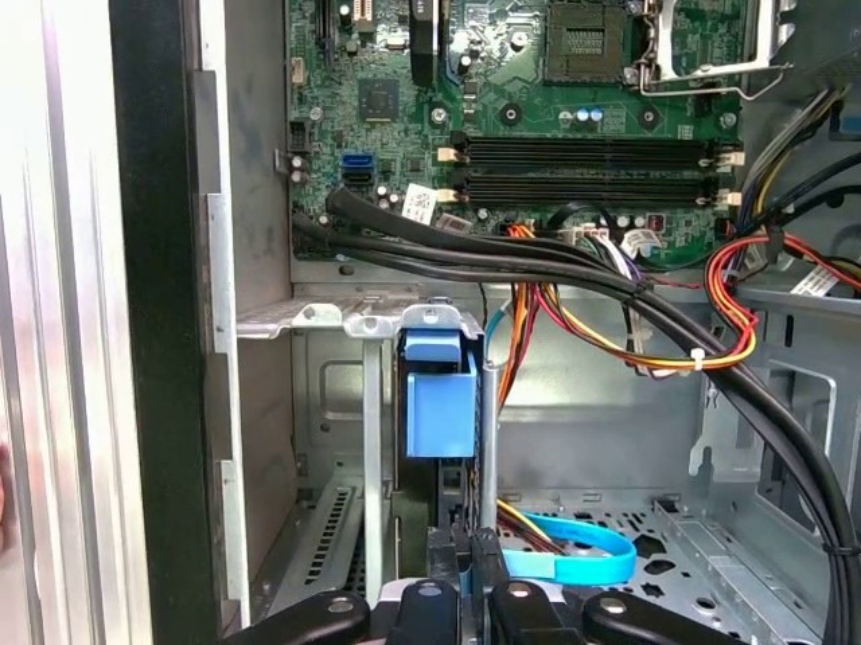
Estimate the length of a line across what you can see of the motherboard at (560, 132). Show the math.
True size ≈ 24.4 cm
Opposite edges: (288, 132), (737, 132)
Size in the image = 737 − 288 = 449 px
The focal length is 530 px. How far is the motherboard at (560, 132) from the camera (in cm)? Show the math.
Depth = focal length × true size ÷ size in the image = 530 × 24.4 ÷ 449 = 28.8 cm
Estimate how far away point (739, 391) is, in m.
0.223
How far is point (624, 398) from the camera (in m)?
0.328
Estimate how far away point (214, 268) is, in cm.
14.8
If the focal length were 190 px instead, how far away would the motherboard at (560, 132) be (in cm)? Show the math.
Depth = focal length × true size ÷ size in the image = 190 × 24.4 ÷ 449 = 10.3 cm
